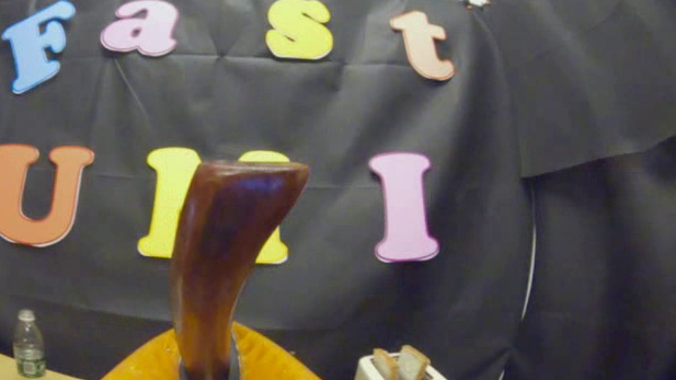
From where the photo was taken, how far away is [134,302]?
26.62 inches

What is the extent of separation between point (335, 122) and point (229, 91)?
0.303 metres

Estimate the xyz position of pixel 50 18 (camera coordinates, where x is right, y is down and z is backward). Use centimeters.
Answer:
(-85.0, -66.2, -71.7)

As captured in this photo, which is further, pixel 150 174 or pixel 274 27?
pixel 274 27

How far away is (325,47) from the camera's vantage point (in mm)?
990

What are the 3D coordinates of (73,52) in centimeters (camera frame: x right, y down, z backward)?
(-73.8, -48.8, -74.8)

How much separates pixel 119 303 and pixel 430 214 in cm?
82.2

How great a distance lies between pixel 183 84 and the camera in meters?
0.843

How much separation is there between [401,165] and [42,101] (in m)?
1.026

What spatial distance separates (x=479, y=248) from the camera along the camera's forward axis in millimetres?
950

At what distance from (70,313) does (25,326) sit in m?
0.225

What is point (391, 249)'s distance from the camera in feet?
2.885

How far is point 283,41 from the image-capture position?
0.964 meters

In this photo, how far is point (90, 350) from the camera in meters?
0.607

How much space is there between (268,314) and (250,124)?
54.7cm

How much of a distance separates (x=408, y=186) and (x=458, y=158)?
20.3 centimetres

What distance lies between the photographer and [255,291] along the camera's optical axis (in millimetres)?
781

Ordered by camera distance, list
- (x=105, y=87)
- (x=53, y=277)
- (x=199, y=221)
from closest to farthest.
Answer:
(x=199, y=221)
(x=53, y=277)
(x=105, y=87)

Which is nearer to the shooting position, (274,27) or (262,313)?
(262,313)

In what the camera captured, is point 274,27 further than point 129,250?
Yes

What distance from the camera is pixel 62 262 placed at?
0.624m

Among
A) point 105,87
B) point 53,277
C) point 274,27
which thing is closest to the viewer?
point 53,277

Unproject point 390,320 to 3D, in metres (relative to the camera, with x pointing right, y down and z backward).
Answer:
(0.159, 0.368, -0.850)
